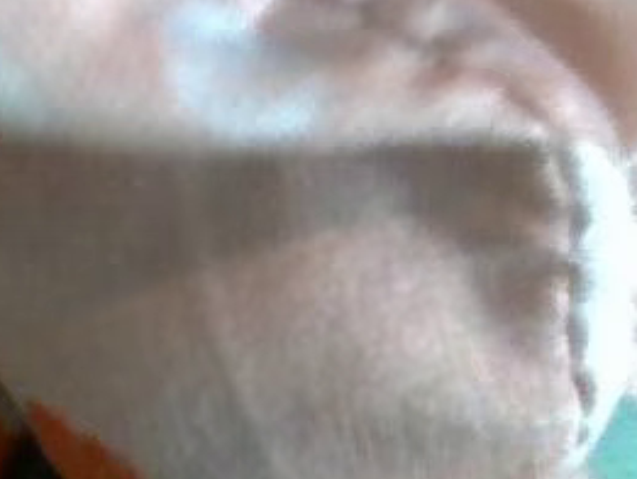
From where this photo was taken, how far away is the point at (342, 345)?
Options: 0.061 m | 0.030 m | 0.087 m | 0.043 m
0.061 m
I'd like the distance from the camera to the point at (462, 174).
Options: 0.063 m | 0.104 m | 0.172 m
0.063 m
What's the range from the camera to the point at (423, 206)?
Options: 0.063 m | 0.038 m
0.063 m
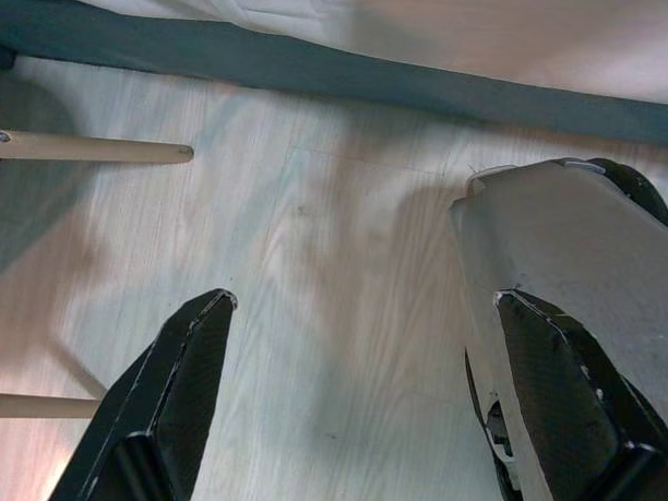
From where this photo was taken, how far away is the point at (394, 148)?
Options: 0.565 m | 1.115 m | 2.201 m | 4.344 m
0.565 m
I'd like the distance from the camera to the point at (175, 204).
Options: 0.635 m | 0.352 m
0.635 m
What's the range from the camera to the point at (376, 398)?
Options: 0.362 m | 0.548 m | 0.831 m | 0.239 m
0.548 m
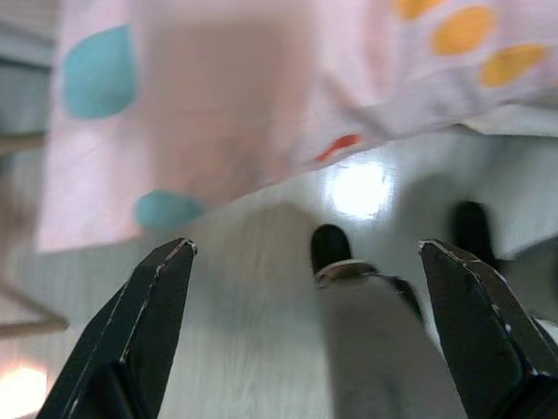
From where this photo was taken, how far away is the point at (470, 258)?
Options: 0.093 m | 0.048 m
0.093 m
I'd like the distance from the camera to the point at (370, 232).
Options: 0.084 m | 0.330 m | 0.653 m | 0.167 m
0.653 m
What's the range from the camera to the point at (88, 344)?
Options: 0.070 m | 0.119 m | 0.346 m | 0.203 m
0.070 m
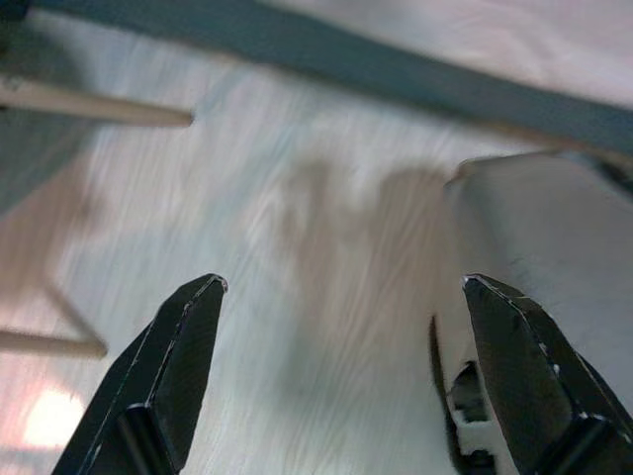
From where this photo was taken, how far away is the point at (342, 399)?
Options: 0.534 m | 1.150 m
0.534 m
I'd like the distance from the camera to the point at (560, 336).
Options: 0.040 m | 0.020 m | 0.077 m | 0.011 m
0.077 m
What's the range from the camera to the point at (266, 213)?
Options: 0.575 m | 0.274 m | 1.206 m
0.575 m
